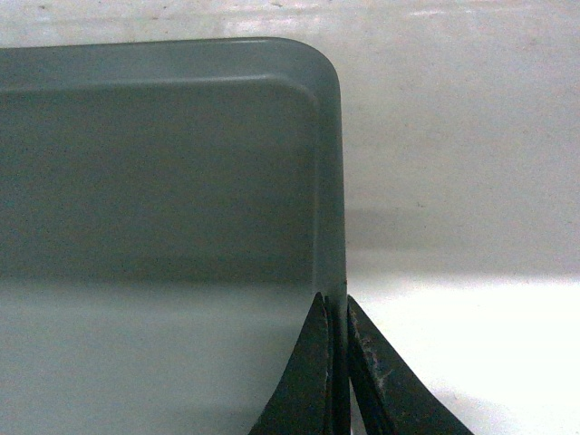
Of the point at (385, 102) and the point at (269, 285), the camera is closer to the point at (269, 285).
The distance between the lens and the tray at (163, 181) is 13.6 centimetres.
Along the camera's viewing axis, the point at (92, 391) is 9.9 centimetres out.
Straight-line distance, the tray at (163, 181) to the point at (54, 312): 5.6 centimetres.
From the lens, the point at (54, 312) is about 11.1 centimetres away.
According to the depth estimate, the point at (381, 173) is 17.2 centimetres from the camera.
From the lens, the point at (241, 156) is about 13.9 centimetres away.
